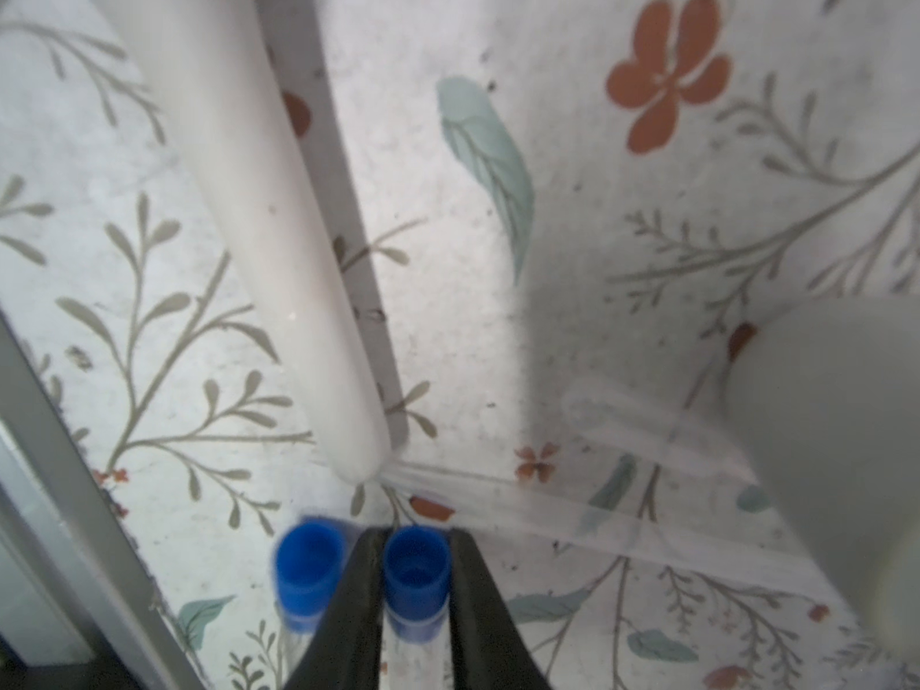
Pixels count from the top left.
**Would a line sliding down from the top of the photo reach the blue cap at 311,553 before the white pestle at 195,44?**
No

**Consider two claims. First: the white pestle is farther from the lens than the blue cap at 311,553. Second: the blue cap at 311,553 is farther from the lens than the white pestle. Which one is correct, the second claim or the first claim?**
The second claim

**Assuming they are the same real size, which would fill more of this camera's frame, the blue cap at 311,553 or the white pestle?**
The white pestle

**Suppose the picture is rotated 270 degrees counterclockwise. Is the blue cap at 311,553 then in the bottom or top half?**
Top

**Suppose the white pestle gets nudged to the left in the picture; would it end up more centred?**
No

